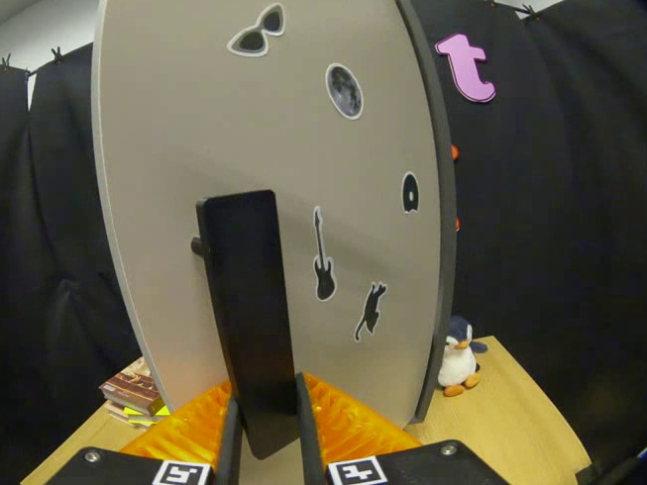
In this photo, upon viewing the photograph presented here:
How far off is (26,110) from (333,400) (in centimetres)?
120.5

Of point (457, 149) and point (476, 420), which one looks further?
point (457, 149)

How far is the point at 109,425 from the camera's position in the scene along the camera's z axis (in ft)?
1.663

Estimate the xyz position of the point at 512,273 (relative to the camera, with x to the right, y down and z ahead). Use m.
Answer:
(0.592, 0.106, 0.881)

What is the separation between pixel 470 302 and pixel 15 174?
57.70 inches

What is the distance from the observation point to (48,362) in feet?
2.153

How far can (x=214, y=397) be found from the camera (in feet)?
0.378

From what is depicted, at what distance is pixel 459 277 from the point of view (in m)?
0.913

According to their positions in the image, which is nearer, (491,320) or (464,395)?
(464,395)

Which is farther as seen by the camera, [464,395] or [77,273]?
[77,273]

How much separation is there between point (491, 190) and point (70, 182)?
1260 millimetres

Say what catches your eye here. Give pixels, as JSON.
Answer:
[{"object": "moon", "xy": [345, 91]}, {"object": "guitar", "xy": [325, 283]}, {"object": "wooden worktop", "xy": [509, 438]}, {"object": "cat", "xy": [370, 309]}, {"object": "toy penguin", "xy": [460, 356]}]

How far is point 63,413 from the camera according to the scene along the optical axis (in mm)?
648

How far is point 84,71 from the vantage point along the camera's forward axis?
0.701 meters

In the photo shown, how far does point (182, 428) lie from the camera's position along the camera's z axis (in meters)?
0.088

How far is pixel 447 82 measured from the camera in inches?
30.85

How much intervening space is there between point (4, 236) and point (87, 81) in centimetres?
62.2

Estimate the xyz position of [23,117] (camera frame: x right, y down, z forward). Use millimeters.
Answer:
(-922, -474, 615)
